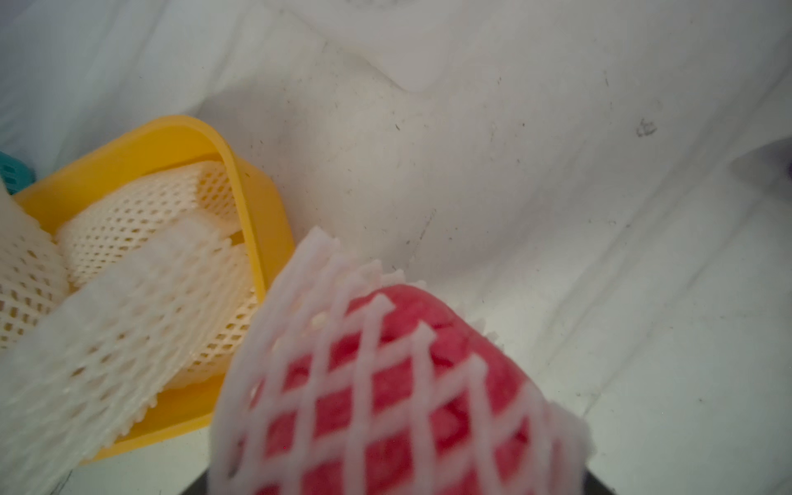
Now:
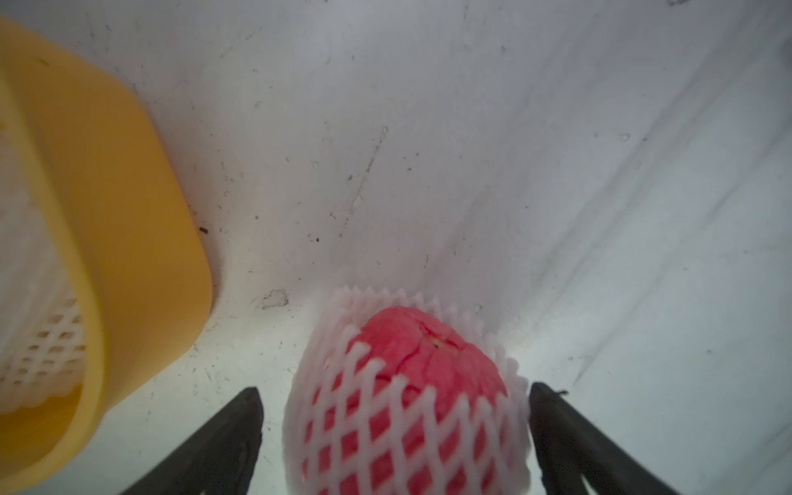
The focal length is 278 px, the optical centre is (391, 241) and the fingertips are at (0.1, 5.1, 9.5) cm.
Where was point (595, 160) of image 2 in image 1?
[590, 239]
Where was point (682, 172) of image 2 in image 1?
[660, 251]
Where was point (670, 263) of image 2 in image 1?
[658, 321]
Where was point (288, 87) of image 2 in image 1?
[370, 181]
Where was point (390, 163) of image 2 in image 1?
[436, 234]
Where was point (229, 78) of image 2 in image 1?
[332, 174]
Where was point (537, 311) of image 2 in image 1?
[548, 352]
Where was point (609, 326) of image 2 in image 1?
[609, 370]
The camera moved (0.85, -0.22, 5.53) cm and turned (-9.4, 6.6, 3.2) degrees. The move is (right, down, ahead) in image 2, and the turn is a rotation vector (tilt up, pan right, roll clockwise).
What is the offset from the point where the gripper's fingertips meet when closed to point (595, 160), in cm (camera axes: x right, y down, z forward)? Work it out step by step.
Same point in image 1: (590, 239)
Lens distortion: small
With the camera's turn undone = (590, 239) rotated by (9.4, -6.6, -3.2) degrees = (546, 185)
Parallax in x = 546 - 595 = -49 px
Pixels from centre = 546 - 391 = 155 px
Depth = (focal length * move right - pixels from centre * move ahead) / parallax = (278 * 0.85 - 155 * 5.53) / (-49) = (236.3 - 857.15) / (-49) = -620.85 / (-49) = 12.7 cm
Right of the camera: about 9.3 cm
Down from the camera: about -3.5 cm
Offset = (right, down, depth) - fingertips = (9.3, -3.5, 12.7) - (0.1, 5.1, 9.5) = (9.2, -8.6, 3.2) cm
Between the fingers? no
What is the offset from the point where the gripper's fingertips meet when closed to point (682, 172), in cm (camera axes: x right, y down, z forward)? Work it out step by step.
Same point in image 1: (660, 251)
Lens distortion: small
With the camera's turn undone = (660, 251) rotated by (9.4, -6.6, -3.2) degrees = (605, 193)
Parallax in x = 605 - 682 = -77 px
Pixels from centre = 605 - 391 = 214 px
Depth = (focal length * move right - pixels from centre * move ahead) / parallax = (278 * 0.85 - 214 * 5.53) / (-77) = (236.3 - 1183.42) / (-77) = -947.12 / (-77) = 12.3 cm
Right of the camera: about 12.9 cm
Down from the camera: about -2.9 cm
Offset = (right, down, depth) - fingertips = (12.9, -2.9, 12.3) - (0.1, 5.1, 9.5) = (12.8, -8.0, 2.8) cm
Between the fingers? no
